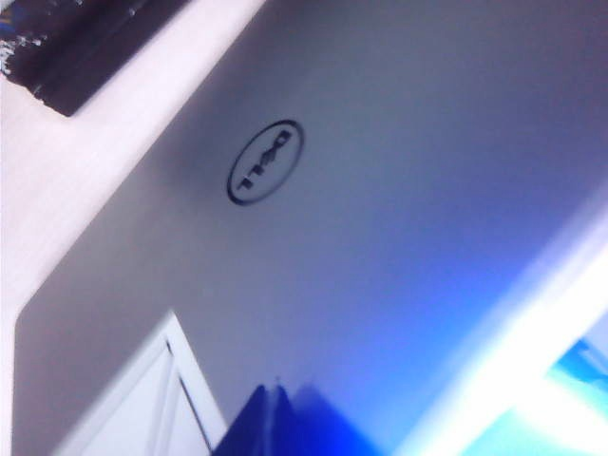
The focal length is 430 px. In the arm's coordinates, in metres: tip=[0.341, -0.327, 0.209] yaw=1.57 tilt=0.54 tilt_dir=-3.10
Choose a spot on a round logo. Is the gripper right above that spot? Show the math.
Round logo: at (264, 163)
Spot straight below the gripper: (275, 384)
Error right in the picture ≈ -0.012 m
Error up in the picture ≈ 0.064 m
Picture right, in the arm's axes = (cos(yaw), sin(yaw)) = (cos(1.57), sin(1.57)) = (0.001, 1.000)
Picture up, in the arm's axes = (-sin(yaw), cos(yaw)) = (-1.000, 0.001)
Move = error right × picture right + error up × picture up = -0.012 × (0.001, 1.000) + 0.064 × (-1.000, 0.001) = (-0.064, -0.012) m
Goal = tip + move = (0.341, -0.327) + (-0.064, -0.012) = (0.277, -0.339) m
Distance to move = √((-0.064)² + (-0.012)²) = 0.065 m
Lined up (within 0.02 m)? 0.065 ≥ 0.02, so no
